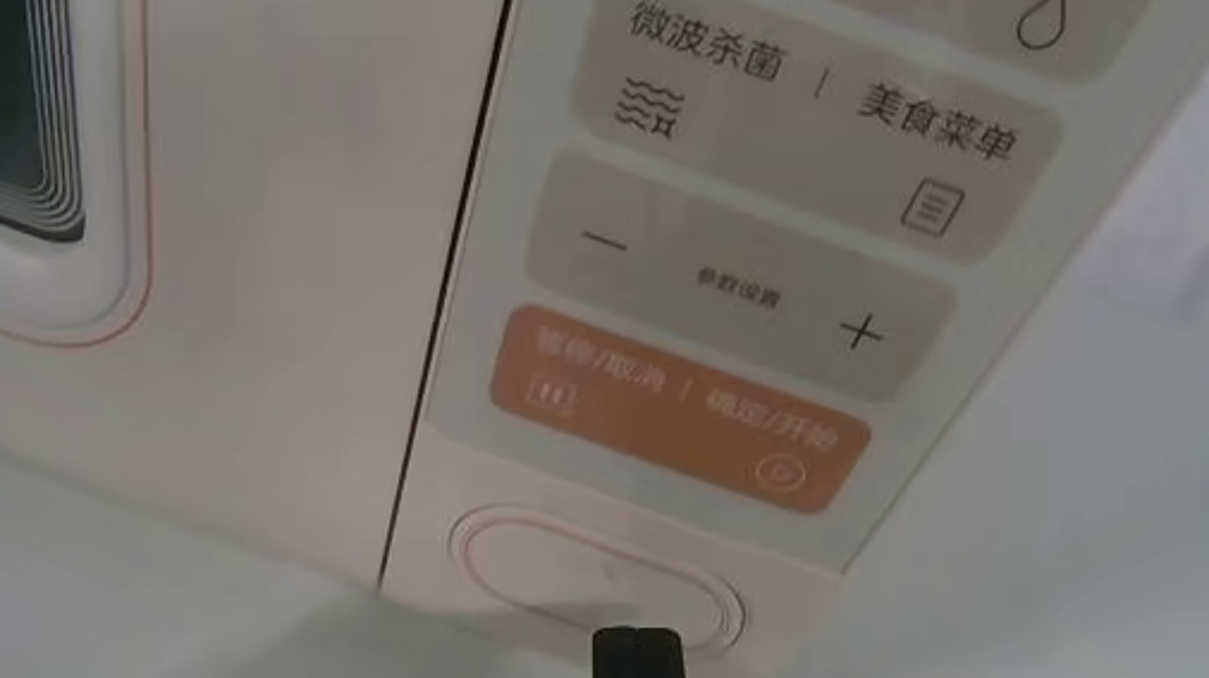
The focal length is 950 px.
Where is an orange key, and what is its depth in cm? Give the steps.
Pixel: (660, 416)
Opposite edges: (499, 351), (849, 473)
Apparent size = √((849 - 499)² + (473 - 351)²) = 371 px
Actual size ≈ 5.9 cm
Depth = focal length · actual size / apparent size = 950 · 5.9 / 371 = 15.1 cm
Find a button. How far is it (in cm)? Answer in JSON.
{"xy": [596, 574], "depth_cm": 17.6}
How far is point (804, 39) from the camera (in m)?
0.112
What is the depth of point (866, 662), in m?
0.234
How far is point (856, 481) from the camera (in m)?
0.150
